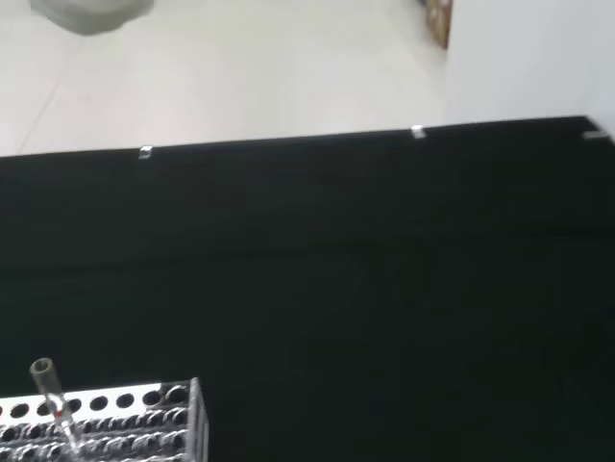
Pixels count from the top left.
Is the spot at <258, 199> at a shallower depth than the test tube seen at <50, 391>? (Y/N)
N

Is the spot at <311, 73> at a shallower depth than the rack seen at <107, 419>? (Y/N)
N

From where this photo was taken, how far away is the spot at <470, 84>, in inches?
Depth: 64.9in.

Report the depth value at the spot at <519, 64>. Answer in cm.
It's 135.4cm away.

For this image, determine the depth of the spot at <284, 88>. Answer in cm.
That's 249.7cm.

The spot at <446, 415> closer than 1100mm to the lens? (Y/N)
Y

